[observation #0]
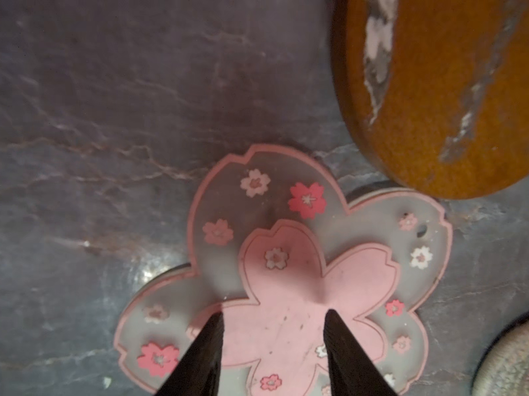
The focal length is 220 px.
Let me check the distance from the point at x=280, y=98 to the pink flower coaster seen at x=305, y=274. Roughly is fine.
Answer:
approx. 7 cm
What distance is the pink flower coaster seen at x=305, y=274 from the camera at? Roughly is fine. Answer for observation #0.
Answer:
approx. 10 cm
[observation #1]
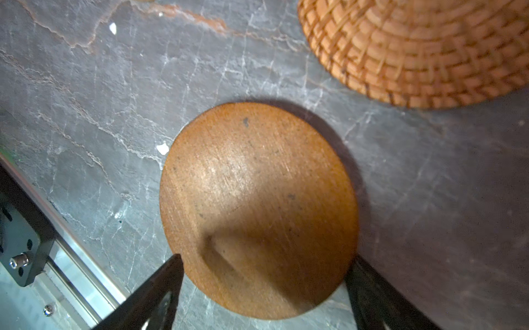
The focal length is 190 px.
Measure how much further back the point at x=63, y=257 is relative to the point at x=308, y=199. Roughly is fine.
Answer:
approx. 8 cm
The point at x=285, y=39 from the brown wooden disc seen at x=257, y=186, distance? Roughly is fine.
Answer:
approx. 7 cm
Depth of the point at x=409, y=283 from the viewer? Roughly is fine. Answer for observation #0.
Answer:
approx. 11 cm
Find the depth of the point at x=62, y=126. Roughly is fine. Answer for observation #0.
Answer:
approx. 7 cm
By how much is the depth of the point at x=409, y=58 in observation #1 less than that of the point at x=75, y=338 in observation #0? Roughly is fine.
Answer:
2 cm
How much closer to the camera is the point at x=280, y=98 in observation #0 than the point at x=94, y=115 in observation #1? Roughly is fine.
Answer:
6 cm
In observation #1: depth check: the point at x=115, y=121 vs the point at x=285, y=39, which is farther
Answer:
the point at x=115, y=121
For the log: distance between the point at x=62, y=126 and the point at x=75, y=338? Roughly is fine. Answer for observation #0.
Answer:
approx. 8 cm
